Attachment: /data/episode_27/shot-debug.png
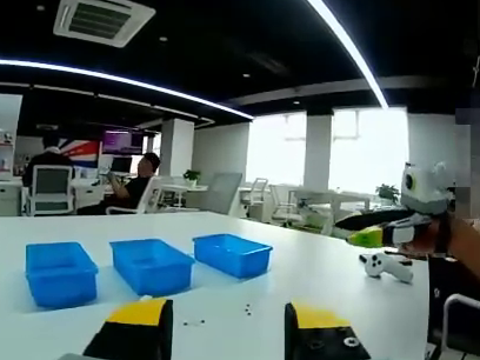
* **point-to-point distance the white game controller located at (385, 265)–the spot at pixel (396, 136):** 4.4m
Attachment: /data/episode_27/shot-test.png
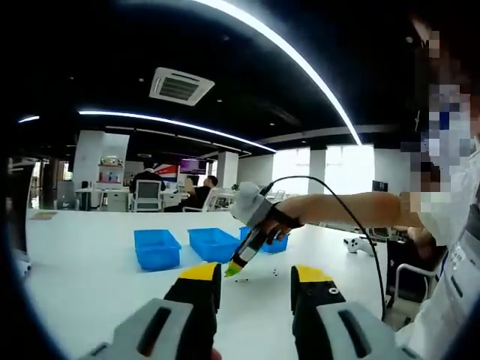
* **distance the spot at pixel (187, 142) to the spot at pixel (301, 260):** 5.4m
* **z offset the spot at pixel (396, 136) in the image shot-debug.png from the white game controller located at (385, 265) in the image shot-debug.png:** 3.4m
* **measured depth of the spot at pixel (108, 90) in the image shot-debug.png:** 4.2m
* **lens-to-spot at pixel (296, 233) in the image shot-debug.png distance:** 1.0m
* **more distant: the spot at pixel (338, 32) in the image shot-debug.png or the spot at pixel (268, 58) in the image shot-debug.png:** the spot at pixel (268, 58) in the image shot-debug.png
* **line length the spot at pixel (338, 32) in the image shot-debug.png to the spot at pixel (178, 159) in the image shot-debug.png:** 4.4m
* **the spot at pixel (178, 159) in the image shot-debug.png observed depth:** 5.6m
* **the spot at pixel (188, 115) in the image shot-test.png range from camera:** 3.2m
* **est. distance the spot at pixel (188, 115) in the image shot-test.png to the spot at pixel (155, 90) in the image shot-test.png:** 1.4m
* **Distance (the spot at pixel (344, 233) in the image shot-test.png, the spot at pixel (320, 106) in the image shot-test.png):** 2.8m
